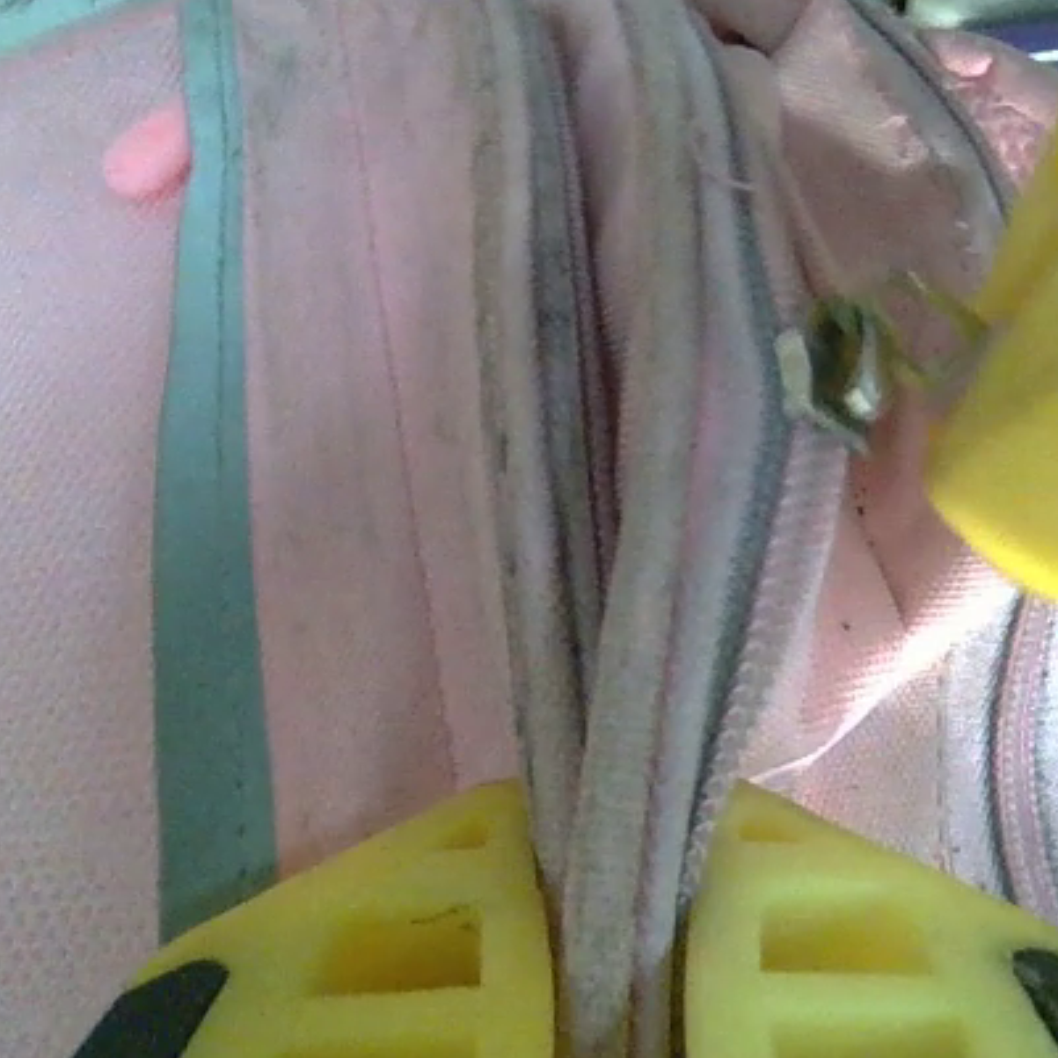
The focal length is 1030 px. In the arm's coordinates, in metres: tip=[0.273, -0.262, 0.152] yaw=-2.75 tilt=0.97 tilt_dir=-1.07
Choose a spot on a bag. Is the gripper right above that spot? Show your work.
Bag: at (283, 441)
Spot straight below the gripper: (619, 839)
Offset right in the picture ≈ -0.043 m
Offset up in the picture ≈ 0.049 m
Picture right, in the arm's axes = (cos(yaw), sin(yaw)) = (cos(-2.75), sin(-2.75)) = (-0.924, -0.382)
Picture up, in the arm's axes = (-sin(yaw), cos(yaw)) = (0.382, -0.924)
Move = offset right × picture right + offset up × picture up = -0.043 × (-0.924, -0.382) + 0.049 × (0.382, -0.924) = (0.058, -0.029) m
New position = tip + move = (0.273, -0.262) + (0.058, -0.029) = (0.331, -0.291) m
Length of the move = √(0.058² + (-0.029)²) = 0.065 m
Lined up (within 0.02 m)? 0.065 ≥ 0.02, so no
